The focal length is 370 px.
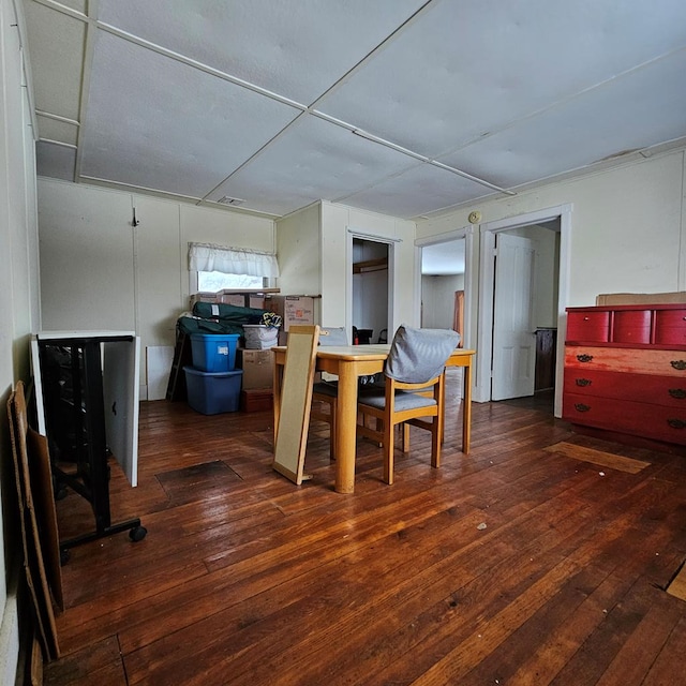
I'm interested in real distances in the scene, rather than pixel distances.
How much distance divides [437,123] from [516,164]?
1106 millimetres

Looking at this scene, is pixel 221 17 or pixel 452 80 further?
pixel 452 80

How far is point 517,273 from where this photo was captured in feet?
15.4

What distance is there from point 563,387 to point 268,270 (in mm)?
3756

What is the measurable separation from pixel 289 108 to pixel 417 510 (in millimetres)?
2619

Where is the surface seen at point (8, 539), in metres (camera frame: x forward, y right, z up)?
(1.07, -0.97, -0.57)

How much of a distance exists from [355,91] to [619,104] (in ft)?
5.61

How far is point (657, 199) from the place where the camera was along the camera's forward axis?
311 cm

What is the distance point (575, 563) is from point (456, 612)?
1.98ft

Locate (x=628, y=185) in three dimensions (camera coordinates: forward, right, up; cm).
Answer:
(328, 252, 139)

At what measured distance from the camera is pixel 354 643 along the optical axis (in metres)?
1.09

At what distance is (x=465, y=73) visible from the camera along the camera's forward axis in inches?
83.5

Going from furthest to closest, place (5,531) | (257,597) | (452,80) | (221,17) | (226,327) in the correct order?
(226,327) > (452,80) > (221,17) > (257,597) > (5,531)

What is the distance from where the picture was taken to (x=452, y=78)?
2.17 m

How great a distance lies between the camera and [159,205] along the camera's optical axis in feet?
14.3

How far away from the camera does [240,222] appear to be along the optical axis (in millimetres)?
4922

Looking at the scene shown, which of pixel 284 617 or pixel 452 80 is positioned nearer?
pixel 284 617

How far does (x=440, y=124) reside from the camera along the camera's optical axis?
8.86 feet

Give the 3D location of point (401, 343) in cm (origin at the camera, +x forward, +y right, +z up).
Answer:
(208, 33, 0)

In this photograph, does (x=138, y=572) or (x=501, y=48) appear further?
(x=501, y=48)

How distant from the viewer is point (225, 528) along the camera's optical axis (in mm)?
1688

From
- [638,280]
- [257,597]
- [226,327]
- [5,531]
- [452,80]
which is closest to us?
[5,531]

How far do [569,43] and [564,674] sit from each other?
2635 millimetres
